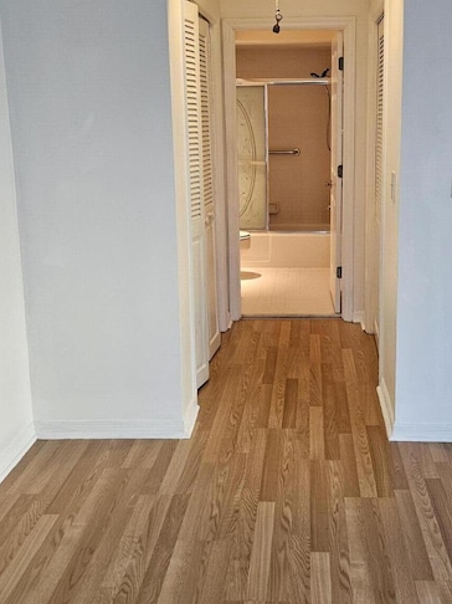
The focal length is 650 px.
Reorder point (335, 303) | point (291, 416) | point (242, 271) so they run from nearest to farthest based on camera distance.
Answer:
point (291, 416) → point (335, 303) → point (242, 271)

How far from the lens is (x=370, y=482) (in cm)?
266

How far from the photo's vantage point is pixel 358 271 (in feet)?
15.6

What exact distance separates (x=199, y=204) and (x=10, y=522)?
5.96ft

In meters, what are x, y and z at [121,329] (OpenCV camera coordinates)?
(-0.47, 0.12, 3.05)

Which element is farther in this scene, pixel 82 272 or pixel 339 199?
pixel 339 199

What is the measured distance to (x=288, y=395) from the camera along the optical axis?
3.56 m

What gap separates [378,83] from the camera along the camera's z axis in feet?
12.9

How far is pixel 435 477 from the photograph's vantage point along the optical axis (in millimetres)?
2671

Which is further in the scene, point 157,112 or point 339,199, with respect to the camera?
point 339,199

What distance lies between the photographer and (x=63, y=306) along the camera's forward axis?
305 centimetres

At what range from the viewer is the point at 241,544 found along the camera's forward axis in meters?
2.34

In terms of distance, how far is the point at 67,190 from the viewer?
2.91 m

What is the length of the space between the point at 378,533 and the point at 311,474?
47 cm

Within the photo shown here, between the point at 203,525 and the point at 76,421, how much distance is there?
0.98 m

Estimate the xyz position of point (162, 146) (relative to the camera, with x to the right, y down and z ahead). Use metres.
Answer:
(-0.27, -0.68, 2.81)

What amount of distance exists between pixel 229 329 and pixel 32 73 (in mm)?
2412

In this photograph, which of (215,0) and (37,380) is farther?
(215,0)

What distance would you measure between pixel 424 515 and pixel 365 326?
2.26 meters

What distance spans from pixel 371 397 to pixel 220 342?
4.22ft

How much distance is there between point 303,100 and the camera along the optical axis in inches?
288

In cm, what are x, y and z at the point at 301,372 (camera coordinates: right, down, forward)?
(45, 41, 387)

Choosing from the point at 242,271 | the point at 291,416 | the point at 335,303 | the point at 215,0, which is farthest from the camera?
the point at 242,271
